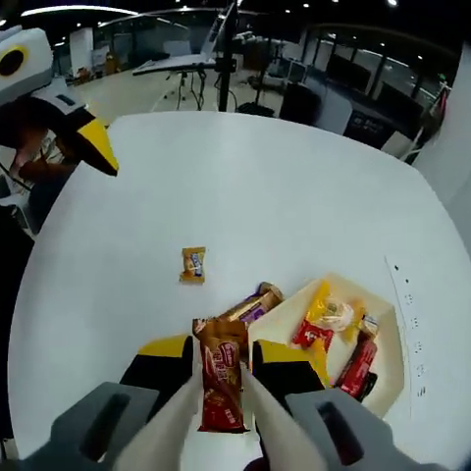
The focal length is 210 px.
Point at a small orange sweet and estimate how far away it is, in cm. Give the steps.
Position in the image: (194, 263)
Endpoints: (192, 283), (193, 247)
Size in the image = √((193 − 192)² + (283 − 247)²) = 36 px
Physical size ≈ 4.3 cm
Distance = focal length × physical size ÷ size in the image = 210 × 4.3 ÷ 36 = 25.1 cm
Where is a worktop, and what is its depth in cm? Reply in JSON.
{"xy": [287, 195], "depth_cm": 32.1}
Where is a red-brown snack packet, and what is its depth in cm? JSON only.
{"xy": [221, 385], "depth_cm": 10.6}
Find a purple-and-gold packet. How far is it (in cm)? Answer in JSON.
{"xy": [252, 303], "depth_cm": 20.4}
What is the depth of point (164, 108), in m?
2.218
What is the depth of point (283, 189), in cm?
32.8
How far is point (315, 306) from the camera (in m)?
0.199
